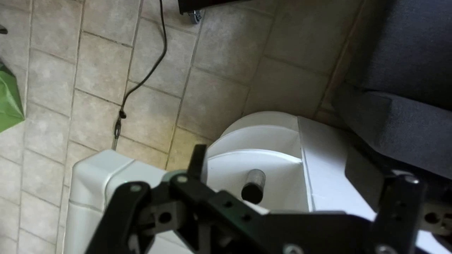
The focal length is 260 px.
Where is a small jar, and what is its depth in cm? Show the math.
Pixel: (255, 185)
Endpoints: (245, 182), (263, 189)
Apparent size = √((263 - 245)² + (189 - 182)²) = 19 px
Actual size ≈ 3.9 cm
Depth = focal length · actual size / apparent size = 260 · 3.9 / 19 = 53.4 cm
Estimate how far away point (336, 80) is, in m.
1.043
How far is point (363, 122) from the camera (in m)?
0.624
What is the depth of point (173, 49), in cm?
115.1
